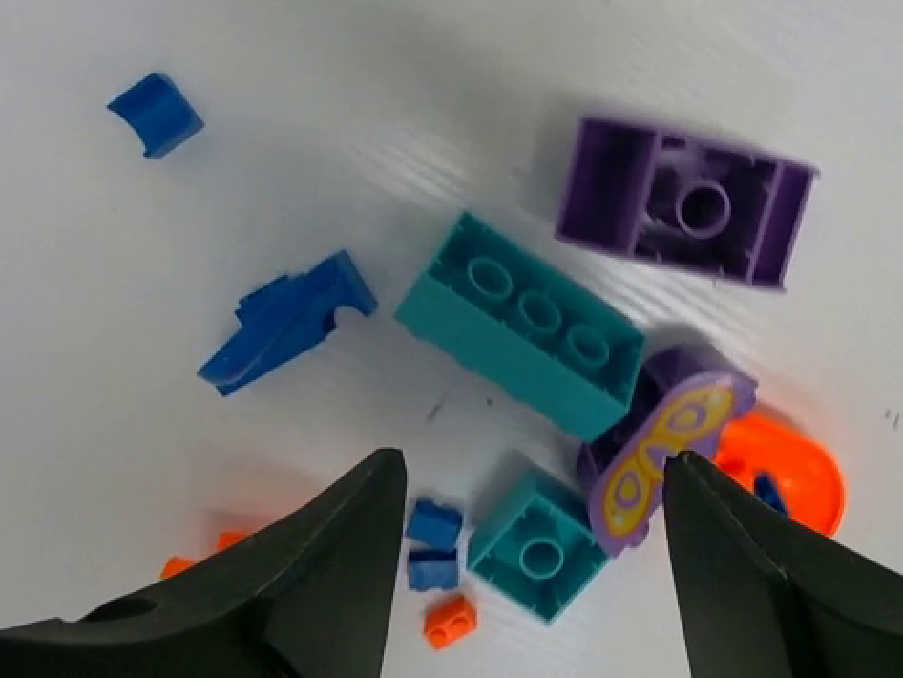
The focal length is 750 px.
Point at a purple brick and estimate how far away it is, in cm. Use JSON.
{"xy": [686, 205], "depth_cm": 18.4}
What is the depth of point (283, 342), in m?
0.202
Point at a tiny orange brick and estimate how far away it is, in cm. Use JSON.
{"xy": [447, 619], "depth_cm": 23.7}
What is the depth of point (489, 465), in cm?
23.3
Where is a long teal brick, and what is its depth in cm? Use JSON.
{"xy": [520, 323], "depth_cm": 19.6}
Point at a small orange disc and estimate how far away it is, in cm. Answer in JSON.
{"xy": [789, 474], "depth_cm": 22.6}
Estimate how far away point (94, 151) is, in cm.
20.1
